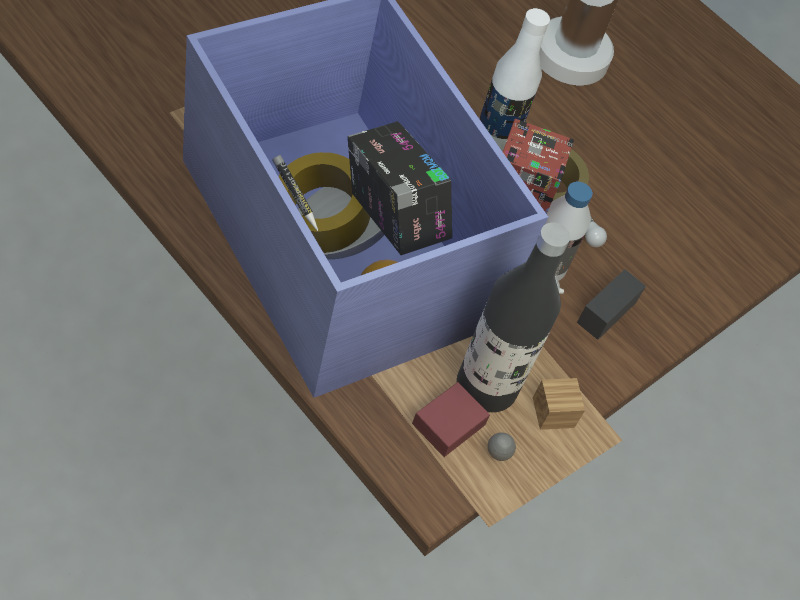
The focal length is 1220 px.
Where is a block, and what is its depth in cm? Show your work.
Position in the image: (611, 304)
Edge pixels: (585, 329), (637, 279)
Span in pixels = sqrt((637 - 585)^2 + (329 - 279)^2) = 72 px
Real span ≈ 9.3 cm
Distance from the camera = focal length * real span / span in pixels = 1220 * 9.3 / 72 = 157.6 cm
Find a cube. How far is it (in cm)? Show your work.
Position in the image: (558, 403)
Edge pixels: (557, 379), (560, 428)
Span in pixels = sqrt((560 - 557)^2 + (428 - 379)^2) = 49 px
Real span ≈ 5.8 cm
Distance from the camera = focal length * real span / span in pixels = 1220 * 5.8 / 49 = 144.4 cm
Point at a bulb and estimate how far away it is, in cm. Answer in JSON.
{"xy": [595, 235], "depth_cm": 158.4}
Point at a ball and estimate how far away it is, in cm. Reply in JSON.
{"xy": [501, 446], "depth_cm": 138.1}
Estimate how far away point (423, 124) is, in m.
1.503
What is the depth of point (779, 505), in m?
2.422
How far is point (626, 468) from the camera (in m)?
2.411
